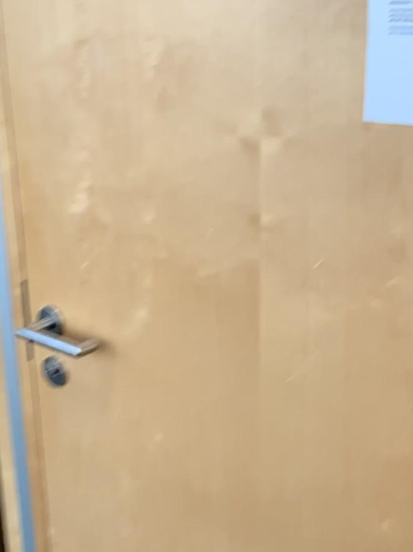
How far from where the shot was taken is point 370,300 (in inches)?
47.1

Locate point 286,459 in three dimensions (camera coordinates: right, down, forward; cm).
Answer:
(11, 25, 135)

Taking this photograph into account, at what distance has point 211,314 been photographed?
1.38 m

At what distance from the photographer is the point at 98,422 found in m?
1.60

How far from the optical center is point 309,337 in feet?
4.17

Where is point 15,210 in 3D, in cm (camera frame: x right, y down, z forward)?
(-31, -10, 160)

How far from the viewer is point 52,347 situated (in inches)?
64.4

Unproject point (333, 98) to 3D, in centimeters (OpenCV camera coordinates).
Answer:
(14, -20, 116)

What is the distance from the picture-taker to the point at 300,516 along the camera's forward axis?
1359 mm

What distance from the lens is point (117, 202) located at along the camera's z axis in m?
1.45

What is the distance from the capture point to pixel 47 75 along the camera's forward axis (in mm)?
1473

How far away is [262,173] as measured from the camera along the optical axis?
49.6 inches
